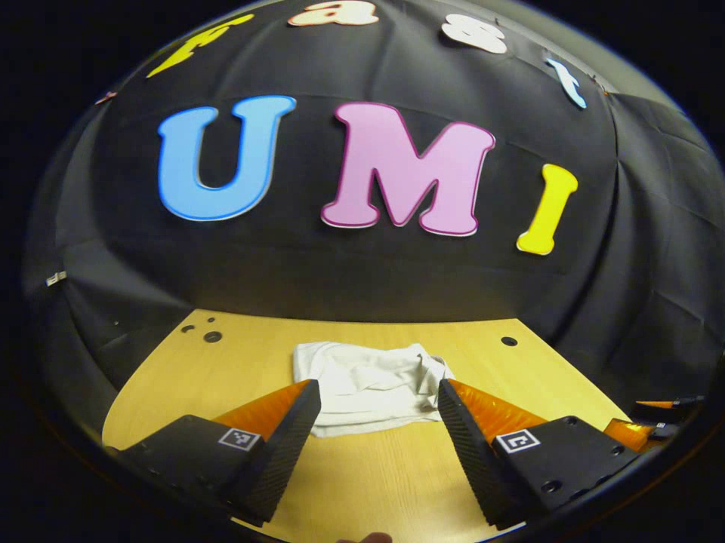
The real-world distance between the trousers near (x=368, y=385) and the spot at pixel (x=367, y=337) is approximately 193 millimetres.
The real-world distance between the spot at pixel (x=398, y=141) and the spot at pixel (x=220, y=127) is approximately 383 millimetres.
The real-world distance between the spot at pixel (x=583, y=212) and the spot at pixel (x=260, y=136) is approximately 882 millimetres.
